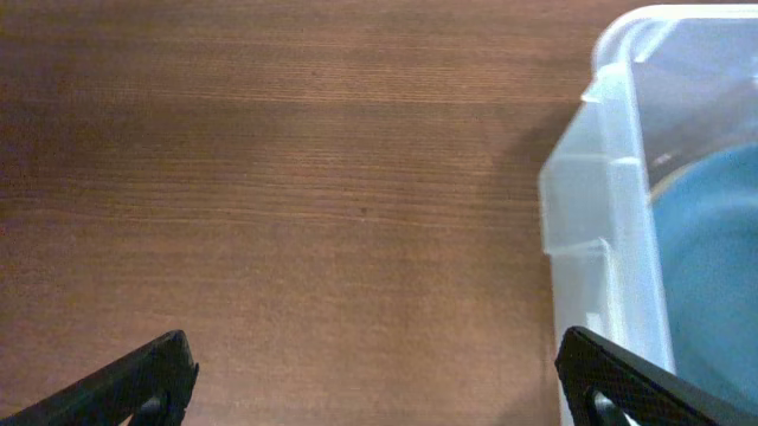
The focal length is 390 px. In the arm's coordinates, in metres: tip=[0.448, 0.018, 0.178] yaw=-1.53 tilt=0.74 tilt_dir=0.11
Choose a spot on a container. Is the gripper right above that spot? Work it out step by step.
Container: at (669, 107)
Where the gripper would land: (395, 335)
Error right in the image ~ 0.163 m
Error up in the image ~ 0.130 m
Image right, in the arm's axes = (cos(yaw), sin(yaw)) = (cos(-1.53), sin(-1.53)) = (0.041, -0.999)
Image up, in the arm's axes = (-sin(yaw), cos(yaw)) = (0.999, 0.041)
Move = error right * image right + error up * image up = 0.163 * (0.041, -0.999) + 0.130 * (0.999, 0.041) = (0.137, -0.158) m
Goal = tip + move = (0.448, 0.018) + (0.137, -0.158) = (0.585, -0.140) m
Length of the move = sqrt(0.137**2 + (-0.158)**2) = 0.209 m
Lined up (within 0.02 m)? 0.209 >= 0.02, so no
